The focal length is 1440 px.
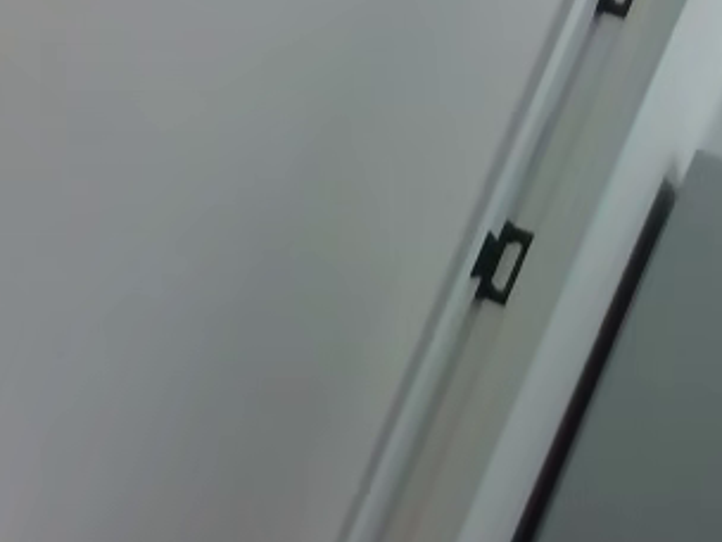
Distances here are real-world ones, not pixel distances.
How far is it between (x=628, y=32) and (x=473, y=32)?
114.3cm

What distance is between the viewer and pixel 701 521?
8.921ft

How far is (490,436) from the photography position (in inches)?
82.33

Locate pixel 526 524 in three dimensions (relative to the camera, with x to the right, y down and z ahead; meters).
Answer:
(0.316, 0.486, 2.768)

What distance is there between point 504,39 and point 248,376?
0.448 meters

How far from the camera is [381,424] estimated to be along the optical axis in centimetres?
129.8

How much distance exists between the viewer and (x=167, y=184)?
69.9cm

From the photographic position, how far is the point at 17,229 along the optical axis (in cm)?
58.0

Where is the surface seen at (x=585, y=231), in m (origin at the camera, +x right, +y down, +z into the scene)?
(0.334, -0.058, 2.158)

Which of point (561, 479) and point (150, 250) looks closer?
point (150, 250)

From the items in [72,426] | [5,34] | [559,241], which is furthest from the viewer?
[559,241]

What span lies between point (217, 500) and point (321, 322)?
0.152m

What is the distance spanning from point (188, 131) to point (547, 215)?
151.6 centimetres

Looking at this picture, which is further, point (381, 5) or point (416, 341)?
point (416, 341)

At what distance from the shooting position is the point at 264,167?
809 millimetres

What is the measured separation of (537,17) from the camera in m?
1.303

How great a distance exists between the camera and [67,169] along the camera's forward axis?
1.971 ft

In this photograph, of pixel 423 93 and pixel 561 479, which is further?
pixel 561 479

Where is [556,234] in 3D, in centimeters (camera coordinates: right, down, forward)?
(29.2, -5.5, 216.2)

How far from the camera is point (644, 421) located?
279.9 centimetres

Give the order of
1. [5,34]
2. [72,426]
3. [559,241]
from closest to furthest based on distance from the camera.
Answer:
1. [5,34]
2. [72,426]
3. [559,241]

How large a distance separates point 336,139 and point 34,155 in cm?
35.4

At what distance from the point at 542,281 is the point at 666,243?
84.0 cm
